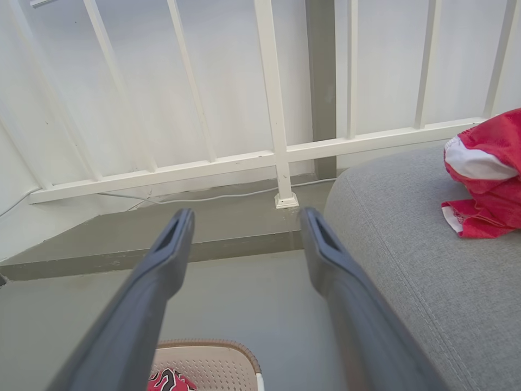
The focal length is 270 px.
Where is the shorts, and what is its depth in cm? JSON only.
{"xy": [519, 168], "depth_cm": 22.0}
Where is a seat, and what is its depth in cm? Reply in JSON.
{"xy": [459, 293], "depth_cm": 23.1}
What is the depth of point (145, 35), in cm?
84.4
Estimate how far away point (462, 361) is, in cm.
19.7
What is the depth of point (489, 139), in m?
0.25
